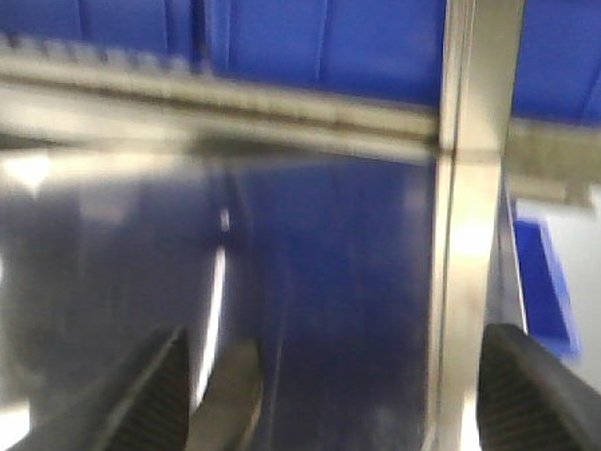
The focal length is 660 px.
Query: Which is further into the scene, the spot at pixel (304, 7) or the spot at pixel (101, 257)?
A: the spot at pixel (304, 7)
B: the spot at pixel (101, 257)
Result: A
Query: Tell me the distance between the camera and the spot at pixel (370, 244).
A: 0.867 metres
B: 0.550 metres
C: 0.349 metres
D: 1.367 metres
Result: B
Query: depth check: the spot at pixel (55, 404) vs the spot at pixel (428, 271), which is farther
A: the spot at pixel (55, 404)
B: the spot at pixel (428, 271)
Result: B
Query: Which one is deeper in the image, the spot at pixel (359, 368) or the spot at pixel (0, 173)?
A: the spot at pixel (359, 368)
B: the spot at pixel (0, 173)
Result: B
